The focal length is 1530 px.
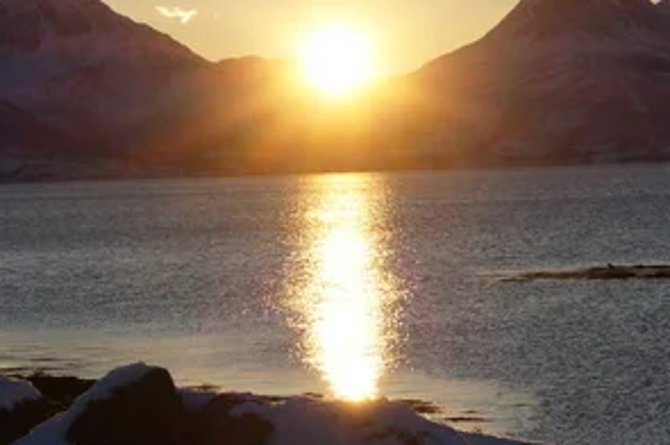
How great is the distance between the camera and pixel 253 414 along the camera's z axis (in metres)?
16.8

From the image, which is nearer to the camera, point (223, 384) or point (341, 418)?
point (341, 418)

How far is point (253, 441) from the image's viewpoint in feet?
54.3

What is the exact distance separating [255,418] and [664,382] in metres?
27.1

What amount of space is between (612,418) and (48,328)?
102ft

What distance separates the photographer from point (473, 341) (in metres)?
53.5

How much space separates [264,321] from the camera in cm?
6307

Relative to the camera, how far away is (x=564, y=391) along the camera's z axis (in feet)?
133

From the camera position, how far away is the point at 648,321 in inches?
2306

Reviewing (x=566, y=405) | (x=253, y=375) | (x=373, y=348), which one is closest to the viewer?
(x=566, y=405)

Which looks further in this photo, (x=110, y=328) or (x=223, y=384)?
(x=110, y=328)

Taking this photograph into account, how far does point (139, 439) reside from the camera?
55.6 ft

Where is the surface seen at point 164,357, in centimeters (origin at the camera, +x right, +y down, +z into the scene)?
(-559, 444, 4991)

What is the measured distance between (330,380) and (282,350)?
821cm

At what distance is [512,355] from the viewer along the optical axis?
48.8 m

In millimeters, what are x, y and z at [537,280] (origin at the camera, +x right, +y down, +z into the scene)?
(10543, 3038, 80345)

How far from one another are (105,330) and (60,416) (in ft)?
140

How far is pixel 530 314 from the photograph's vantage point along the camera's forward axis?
62.0 m

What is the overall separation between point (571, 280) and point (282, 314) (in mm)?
19611

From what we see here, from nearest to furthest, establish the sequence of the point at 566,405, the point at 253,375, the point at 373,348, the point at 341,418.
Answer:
the point at 341,418 → the point at 566,405 → the point at 253,375 → the point at 373,348

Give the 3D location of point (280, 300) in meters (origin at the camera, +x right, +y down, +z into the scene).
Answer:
(-2.62, 3.77, 73.26)

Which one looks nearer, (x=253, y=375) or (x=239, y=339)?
(x=253, y=375)

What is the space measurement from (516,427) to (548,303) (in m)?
32.4
